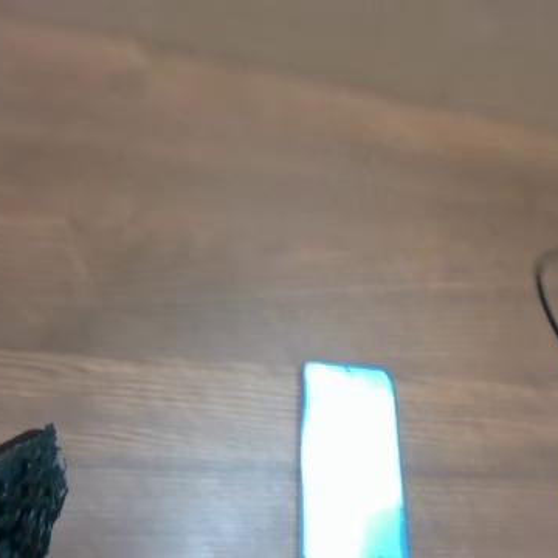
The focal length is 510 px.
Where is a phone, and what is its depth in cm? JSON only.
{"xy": [354, 520], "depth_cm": 35.8}
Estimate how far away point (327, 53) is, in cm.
57.9
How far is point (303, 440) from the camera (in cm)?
37.9
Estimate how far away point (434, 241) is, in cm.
51.9
